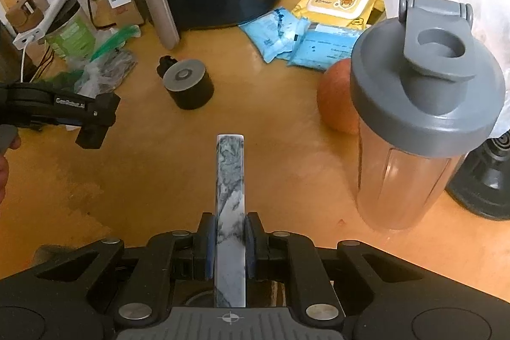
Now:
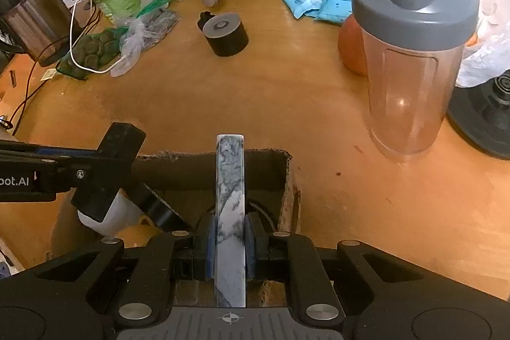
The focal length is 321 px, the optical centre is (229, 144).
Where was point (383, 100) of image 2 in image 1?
[378, 187]
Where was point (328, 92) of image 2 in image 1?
[306, 154]
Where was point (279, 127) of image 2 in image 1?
[253, 198]
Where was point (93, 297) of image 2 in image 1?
on the gripper
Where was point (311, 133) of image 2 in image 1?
[290, 206]
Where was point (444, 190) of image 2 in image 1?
[435, 262]
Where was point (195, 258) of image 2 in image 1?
on the gripper
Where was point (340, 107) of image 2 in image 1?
[320, 172]
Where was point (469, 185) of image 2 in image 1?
[461, 252]
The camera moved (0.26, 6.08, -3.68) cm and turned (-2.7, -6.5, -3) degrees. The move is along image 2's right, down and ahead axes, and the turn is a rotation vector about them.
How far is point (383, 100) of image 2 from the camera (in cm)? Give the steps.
In image 1: (378, 187)
Lens distortion: too large to triangulate
Depth by eye ≈ 23.1 cm
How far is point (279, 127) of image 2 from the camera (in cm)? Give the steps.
In image 1: (253, 198)
Lens distortion: small
Corrected for the turn = (253, 198) rotated by (2.7, 6.5, 3) degrees = (287, 185)
Parallax in y = 185 - 127 = 58 px
Pixels from centre = 185 - 144 = 41 px
Depth = (focal length × move down - pixels from centre × move ahead) / parallax = (321 × 6.08 - 41 × (-3.68)) / 58 = (1951.68 - (-150.88)) / 58 = 2102.56 / 58 = 36.3 cm
